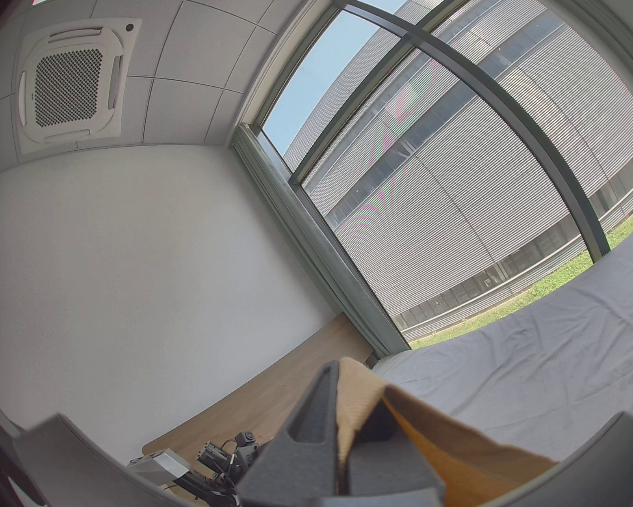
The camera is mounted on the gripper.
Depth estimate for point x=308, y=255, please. Around 64.0 in
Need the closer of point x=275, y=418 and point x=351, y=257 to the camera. Point x=275, y=418
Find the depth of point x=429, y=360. Around 38.5 in
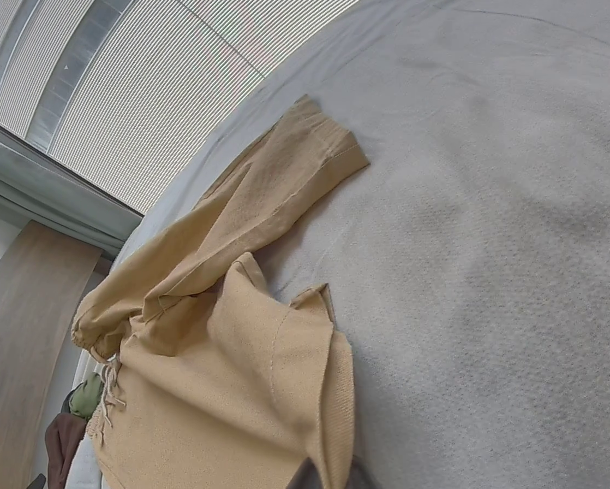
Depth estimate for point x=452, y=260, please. Around 4.0 in
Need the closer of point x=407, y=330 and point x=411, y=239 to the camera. Point x=407, y=330
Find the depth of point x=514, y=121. Around 4.6 in
